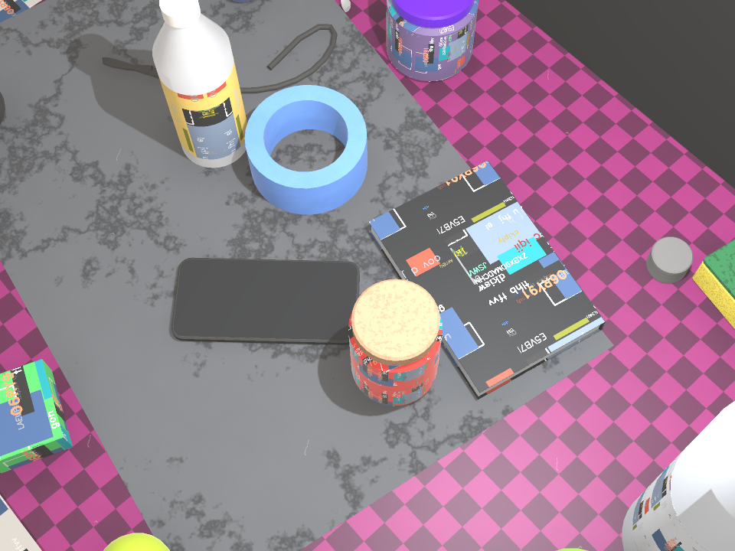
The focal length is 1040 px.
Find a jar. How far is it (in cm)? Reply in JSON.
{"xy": [395, 341], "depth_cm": 78.2}
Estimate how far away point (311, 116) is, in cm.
97.1
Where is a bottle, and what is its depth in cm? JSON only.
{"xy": [200, 84], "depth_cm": 85.6}
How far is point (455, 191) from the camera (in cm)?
93.8
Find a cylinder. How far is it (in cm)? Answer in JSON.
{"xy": [669, 259], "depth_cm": 90.2}
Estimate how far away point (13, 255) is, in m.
0.938
